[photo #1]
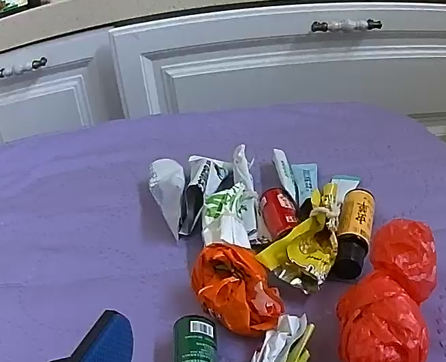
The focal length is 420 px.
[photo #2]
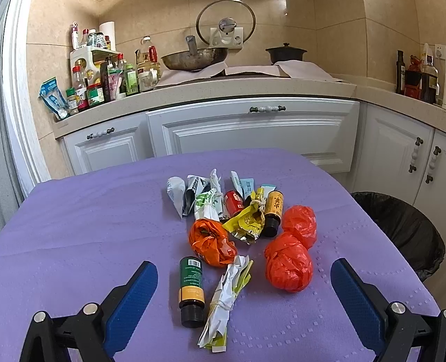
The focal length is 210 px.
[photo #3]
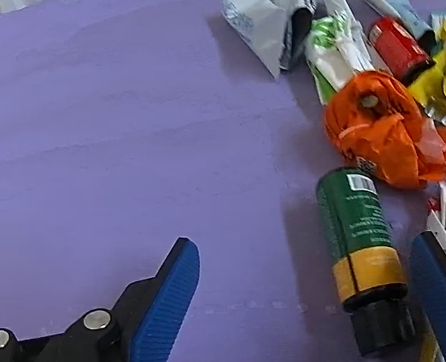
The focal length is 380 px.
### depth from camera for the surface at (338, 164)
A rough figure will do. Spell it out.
Seven inches.

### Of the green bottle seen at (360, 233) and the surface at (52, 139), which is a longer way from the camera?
The surface at (52, 139).

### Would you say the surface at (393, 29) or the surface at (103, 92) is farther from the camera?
The surface at (103, 92).

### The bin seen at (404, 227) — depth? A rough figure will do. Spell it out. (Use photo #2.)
Fourteen inches.

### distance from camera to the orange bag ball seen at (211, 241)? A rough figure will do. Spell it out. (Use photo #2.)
Eight inches.

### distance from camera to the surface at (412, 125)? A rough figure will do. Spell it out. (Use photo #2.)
Eighteen inches.

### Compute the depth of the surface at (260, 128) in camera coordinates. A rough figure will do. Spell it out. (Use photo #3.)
Eight inches.

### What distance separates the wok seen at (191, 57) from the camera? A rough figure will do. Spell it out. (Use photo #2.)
Thirty inches.

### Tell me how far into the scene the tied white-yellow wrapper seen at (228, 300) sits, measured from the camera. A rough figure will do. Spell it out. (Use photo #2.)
Six inches.

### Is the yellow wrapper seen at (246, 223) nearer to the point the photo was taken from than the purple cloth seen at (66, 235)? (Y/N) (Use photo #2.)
Y.

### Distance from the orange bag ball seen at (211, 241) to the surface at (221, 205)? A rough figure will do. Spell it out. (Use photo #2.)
Four inches.

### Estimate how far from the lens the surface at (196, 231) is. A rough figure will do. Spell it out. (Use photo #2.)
Nine inches.

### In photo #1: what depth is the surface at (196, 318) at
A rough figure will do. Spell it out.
Eight inches.

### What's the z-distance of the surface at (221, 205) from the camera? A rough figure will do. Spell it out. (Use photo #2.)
Twelve inches.

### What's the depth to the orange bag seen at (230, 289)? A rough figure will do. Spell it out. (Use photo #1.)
Nine inches.

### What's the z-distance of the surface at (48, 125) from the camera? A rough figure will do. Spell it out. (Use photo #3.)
Nine inches.

